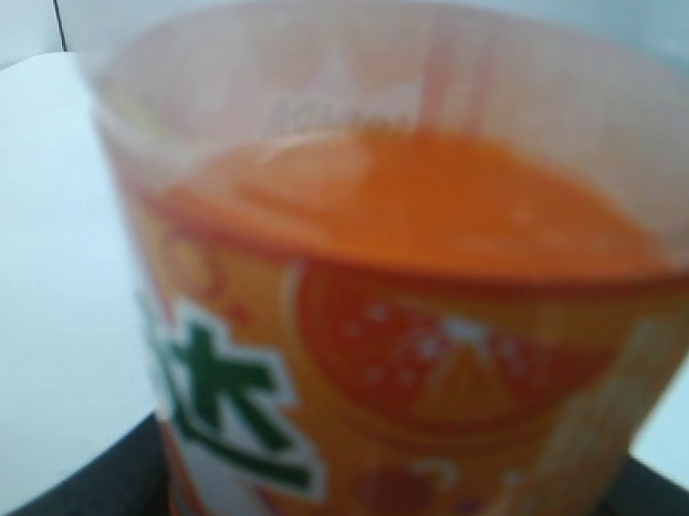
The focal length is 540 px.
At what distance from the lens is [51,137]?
43.7 cm

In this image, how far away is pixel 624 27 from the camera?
59.8 centimetres

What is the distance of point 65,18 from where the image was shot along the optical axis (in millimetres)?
644

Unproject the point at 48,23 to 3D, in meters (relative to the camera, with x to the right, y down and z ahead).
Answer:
(-0.347, -0.275, 0.633)

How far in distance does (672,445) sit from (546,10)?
0.513 m

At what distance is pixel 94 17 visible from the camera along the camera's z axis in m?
0.634

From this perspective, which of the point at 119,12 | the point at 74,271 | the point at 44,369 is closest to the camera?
the point at 44,369

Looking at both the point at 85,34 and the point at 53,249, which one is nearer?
the point at 53,249

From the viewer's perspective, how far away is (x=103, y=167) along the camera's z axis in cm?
40.4

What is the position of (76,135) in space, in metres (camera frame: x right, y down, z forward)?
(-0.218, -0.100, 0.443)

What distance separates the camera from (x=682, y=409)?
9.41 inches

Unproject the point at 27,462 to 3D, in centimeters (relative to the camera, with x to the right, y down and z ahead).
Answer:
(-11.8, 7.6, 20.6)

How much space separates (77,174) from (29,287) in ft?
0.430

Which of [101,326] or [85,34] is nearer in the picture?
[101,326]

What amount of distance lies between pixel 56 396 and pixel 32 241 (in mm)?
129

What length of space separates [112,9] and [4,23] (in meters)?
0.112

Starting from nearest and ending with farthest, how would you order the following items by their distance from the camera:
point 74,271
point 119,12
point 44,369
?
point 44,369 < point 74,271 < point 119,12

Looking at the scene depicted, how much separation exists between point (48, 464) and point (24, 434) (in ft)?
0.062

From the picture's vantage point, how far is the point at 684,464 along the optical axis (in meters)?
0.217

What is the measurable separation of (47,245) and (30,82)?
0.992ft

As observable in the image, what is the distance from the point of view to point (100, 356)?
25.1 centimetres

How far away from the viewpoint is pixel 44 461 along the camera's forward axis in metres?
0.207

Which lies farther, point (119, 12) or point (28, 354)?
point (119, 12)
